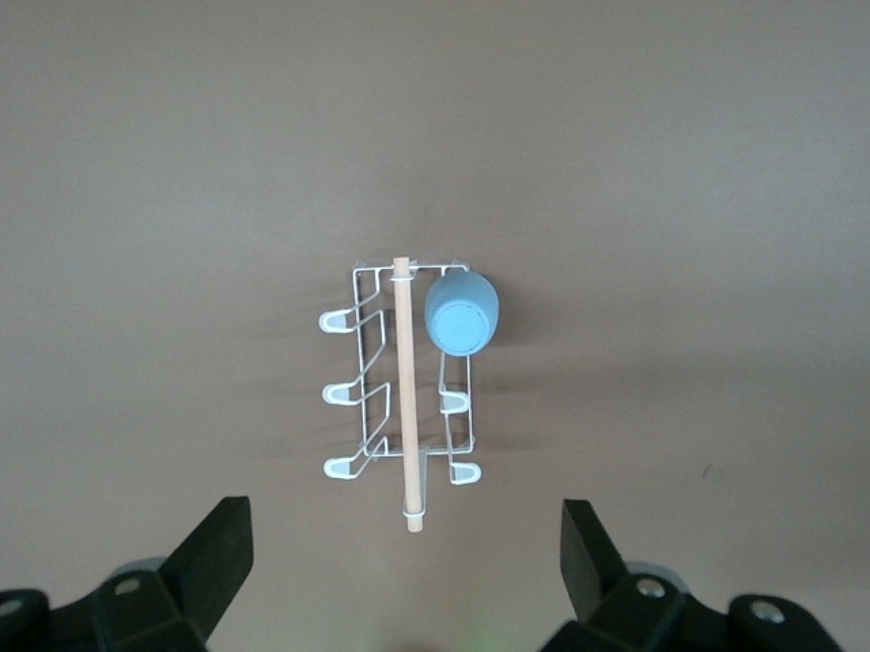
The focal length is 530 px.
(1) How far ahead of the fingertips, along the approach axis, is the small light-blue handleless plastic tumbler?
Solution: 0.311 m
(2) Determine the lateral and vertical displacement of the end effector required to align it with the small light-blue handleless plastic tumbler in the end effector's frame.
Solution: Right: 0.028 m; up: 0.064 m
